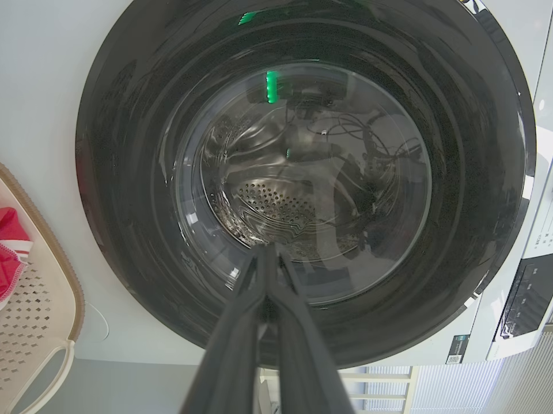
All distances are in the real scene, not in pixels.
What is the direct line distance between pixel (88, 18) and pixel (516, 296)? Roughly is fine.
Looks like 57 centimeters.
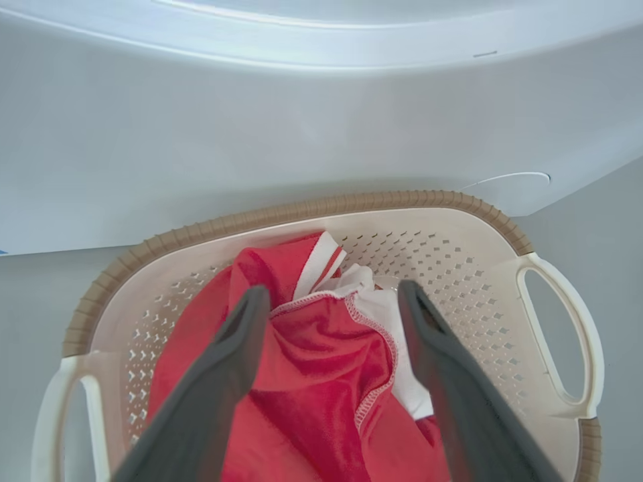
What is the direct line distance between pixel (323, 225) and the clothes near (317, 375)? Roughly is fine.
Looks like 9 centimeters.
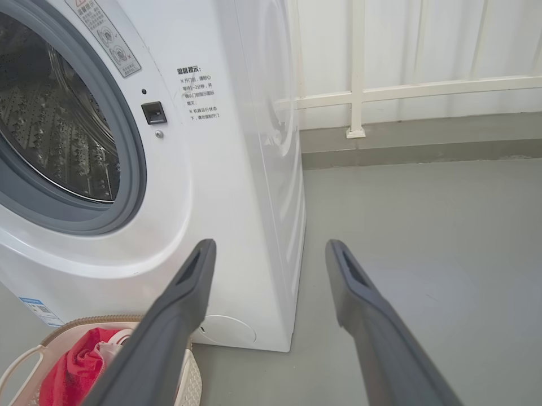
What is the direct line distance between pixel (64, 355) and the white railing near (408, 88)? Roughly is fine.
Looks like 118 centimeters.
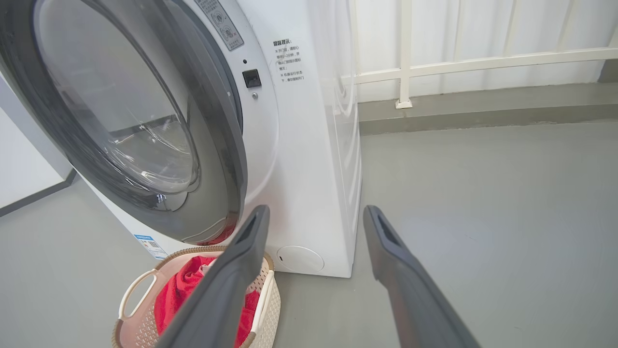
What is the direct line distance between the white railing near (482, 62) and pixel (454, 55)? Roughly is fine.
Looks like 11 centimeters.
